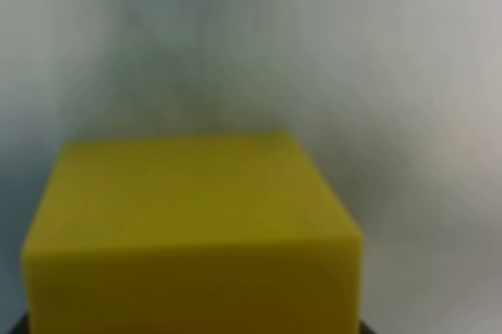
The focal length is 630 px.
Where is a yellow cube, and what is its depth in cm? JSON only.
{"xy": [191, 263], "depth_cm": 7.4}
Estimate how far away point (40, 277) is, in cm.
7.4
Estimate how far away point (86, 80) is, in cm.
11.2
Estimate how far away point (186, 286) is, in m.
0.074
